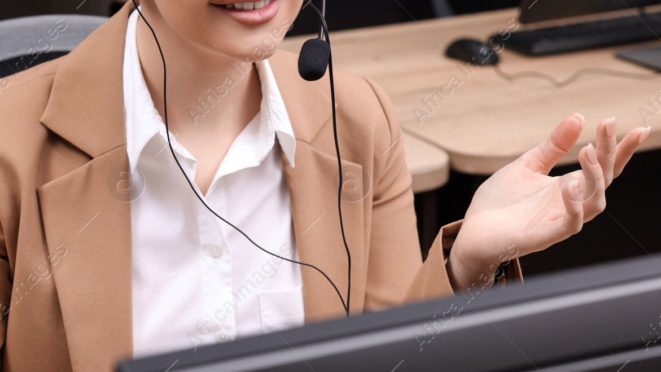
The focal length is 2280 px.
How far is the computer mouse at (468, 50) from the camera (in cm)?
229.3
